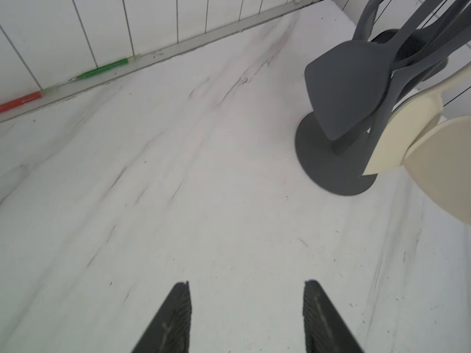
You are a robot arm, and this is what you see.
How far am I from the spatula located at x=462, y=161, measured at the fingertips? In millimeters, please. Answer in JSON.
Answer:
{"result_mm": 281}
